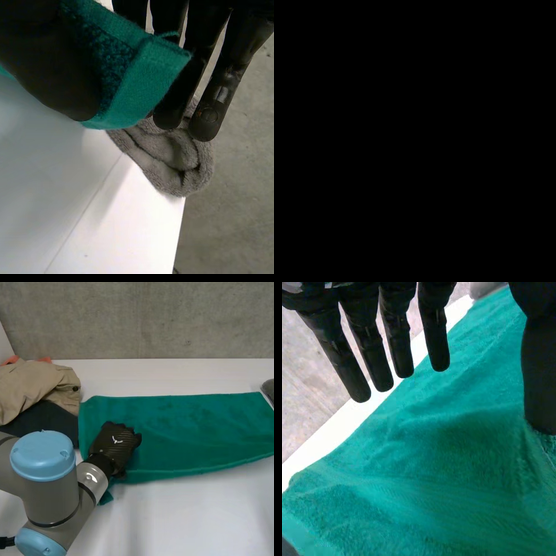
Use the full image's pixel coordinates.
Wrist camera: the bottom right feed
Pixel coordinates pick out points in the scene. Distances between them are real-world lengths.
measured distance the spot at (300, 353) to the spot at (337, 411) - 18.4 centimetres
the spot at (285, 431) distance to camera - 61.7 centimetres
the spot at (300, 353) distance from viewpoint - 62.6 centimetres
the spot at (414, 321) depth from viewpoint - 81.4 centimetres
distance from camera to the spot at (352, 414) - 57.0 centimetres
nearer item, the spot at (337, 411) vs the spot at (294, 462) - The spot at (294, 462)
